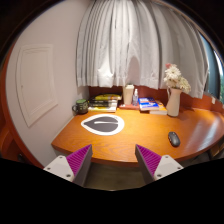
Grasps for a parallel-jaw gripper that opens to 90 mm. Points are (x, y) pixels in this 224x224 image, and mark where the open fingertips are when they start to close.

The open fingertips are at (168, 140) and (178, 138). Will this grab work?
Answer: Yes

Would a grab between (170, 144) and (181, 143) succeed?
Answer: Yes

